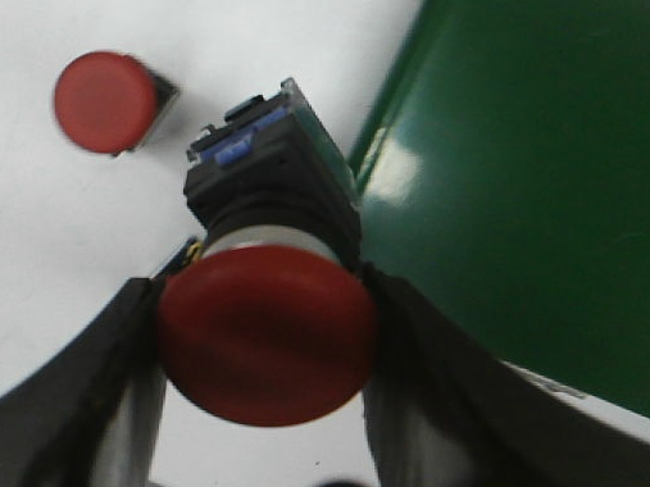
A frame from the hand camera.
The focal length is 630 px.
1. Planning a pinch grasp on the red button @ column 104, row 89: how wide is it?
About 0.04 m.
2. How far is the red button @ column 104, row 89 from me, looking through this camera?
The red button @ column 104, row 89 sits about 0.24 m away.
